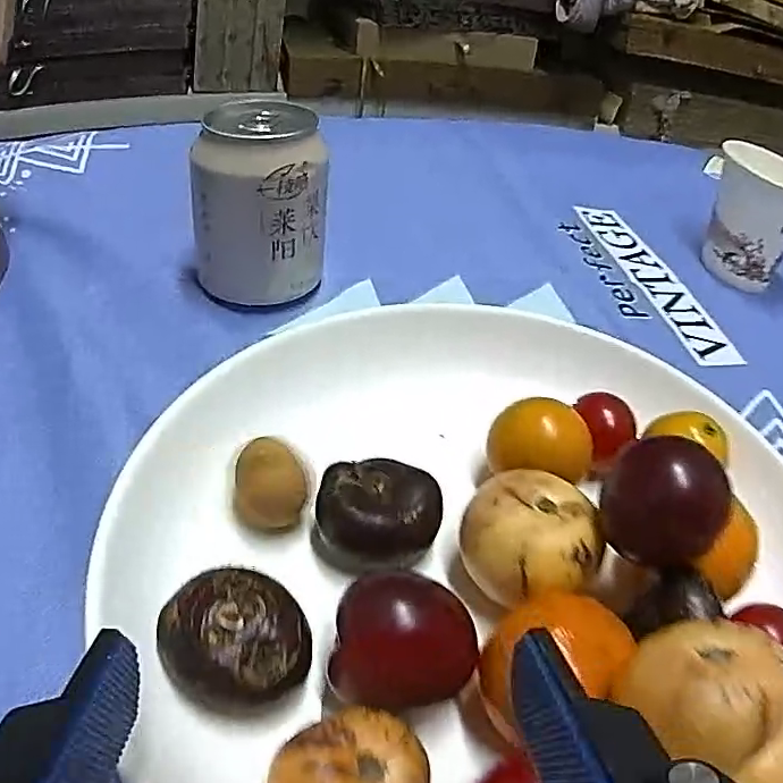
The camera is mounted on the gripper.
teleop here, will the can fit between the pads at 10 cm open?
yes
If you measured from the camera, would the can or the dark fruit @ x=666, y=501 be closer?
the dark fruit
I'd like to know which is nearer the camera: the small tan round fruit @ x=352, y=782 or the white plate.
the small tan round fruit
